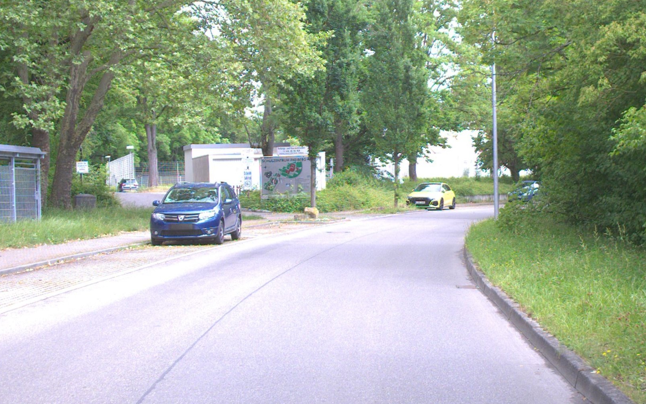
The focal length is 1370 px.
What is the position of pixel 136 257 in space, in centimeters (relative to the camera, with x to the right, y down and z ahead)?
(-386, 113, 2841)

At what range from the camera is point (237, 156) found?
7713 cm

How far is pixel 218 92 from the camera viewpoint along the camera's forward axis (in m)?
49.6

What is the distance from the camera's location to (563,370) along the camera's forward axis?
37.7 ft

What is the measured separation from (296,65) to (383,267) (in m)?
20.6

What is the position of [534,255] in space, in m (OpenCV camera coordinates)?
(3.45, 0.86, 22.27)

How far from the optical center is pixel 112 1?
128ft

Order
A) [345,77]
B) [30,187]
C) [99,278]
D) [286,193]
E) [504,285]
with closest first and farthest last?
[504,285] < [99,278] < [30,187] < [345,77] < [286,193]

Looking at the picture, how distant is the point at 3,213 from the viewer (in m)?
36.9

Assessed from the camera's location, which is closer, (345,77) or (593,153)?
(593,153)

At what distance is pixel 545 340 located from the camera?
42.9 feet

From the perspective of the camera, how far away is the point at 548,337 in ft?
42.7

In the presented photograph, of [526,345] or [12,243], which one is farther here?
[12,243]

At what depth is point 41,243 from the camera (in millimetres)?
31347

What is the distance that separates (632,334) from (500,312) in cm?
492

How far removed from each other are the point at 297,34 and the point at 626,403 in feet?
114

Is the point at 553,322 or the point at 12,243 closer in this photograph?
the point at 553,322

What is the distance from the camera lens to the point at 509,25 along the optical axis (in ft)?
81.3

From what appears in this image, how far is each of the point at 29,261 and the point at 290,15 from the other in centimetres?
1907

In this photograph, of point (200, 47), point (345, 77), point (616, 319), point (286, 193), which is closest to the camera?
point (616, 319)

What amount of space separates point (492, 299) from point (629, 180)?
30.2 feet

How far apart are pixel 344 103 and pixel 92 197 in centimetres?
1002

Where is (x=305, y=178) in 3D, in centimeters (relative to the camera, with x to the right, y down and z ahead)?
(-85, -113, 6532)
